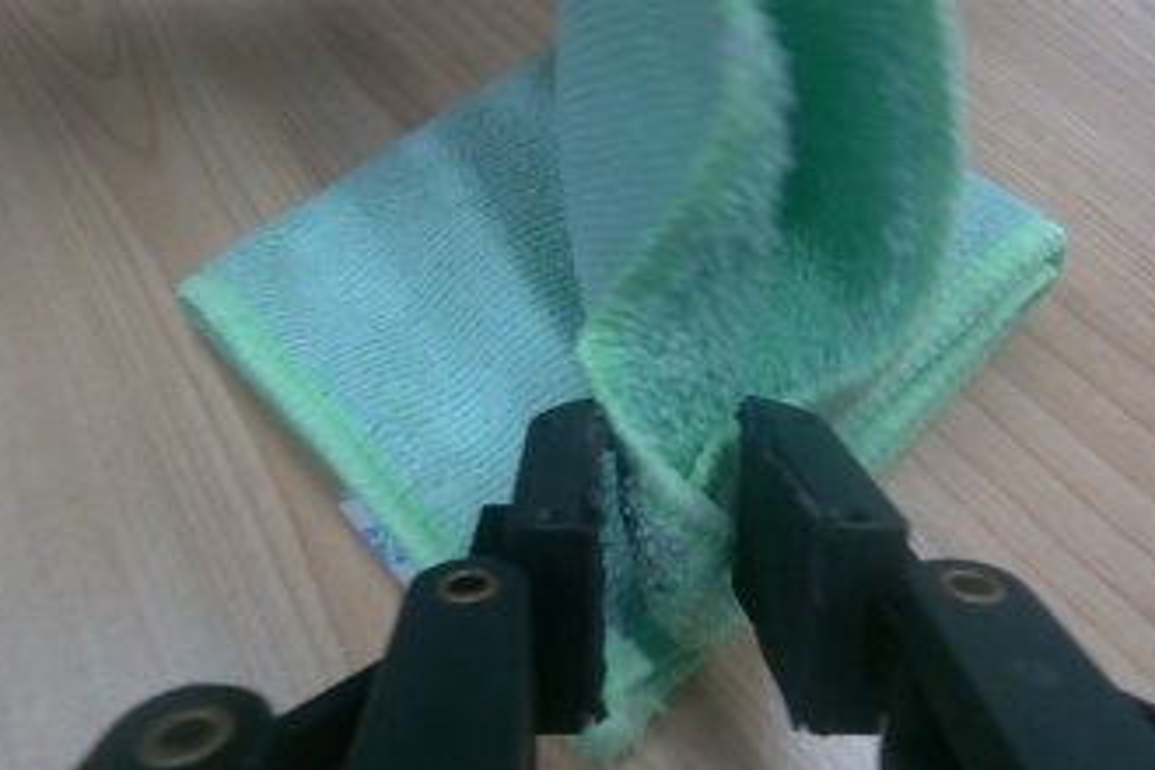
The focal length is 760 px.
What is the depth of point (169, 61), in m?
0.21
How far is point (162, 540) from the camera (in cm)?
13.8
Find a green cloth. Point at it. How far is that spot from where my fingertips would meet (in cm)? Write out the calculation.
Where the fingertips would meet: pixel (664, 463), depth ≈ 11.2 cm
Green cloth: pixel (684, 229), depth ≈ 10.4 cm
Forward = object depth - fingertip depth = 10.4 - 11.2 = -0.8 cm
Right of the fingertips ≈ 0.2 cm
Down from the fingertips ≈ -3.2 cm
Straight-line distance = √(forward² + right² + down²) = √((-0.8)² + 0.2² + (-3.2)²) = 3.3 cm
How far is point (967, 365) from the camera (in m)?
0.14
